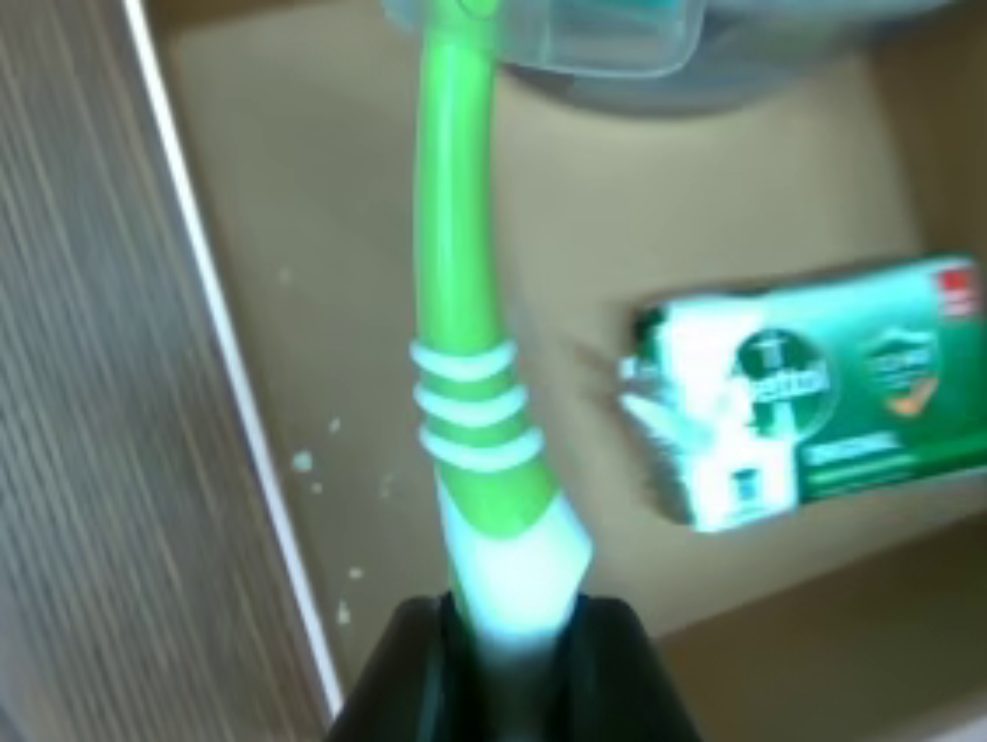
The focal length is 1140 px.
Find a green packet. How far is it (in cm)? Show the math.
Position in the image: (827, 397)
Opposite edges: (790, 284), (836, 496)
Apparent size = √((836 − 790)² + (496 − 284)²) = 217 px
True size ≈ 5.3 cm
Depth = focal length × true size / apparent size = 1140 × 5.3 / 217 = 27.8 cm
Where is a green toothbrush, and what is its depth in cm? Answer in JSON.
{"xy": [460, 292], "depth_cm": 8.8}
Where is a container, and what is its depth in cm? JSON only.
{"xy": [278, 260], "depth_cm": 28.2}
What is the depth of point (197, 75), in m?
0.282
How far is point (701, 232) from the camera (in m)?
0.306
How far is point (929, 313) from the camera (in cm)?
28.7
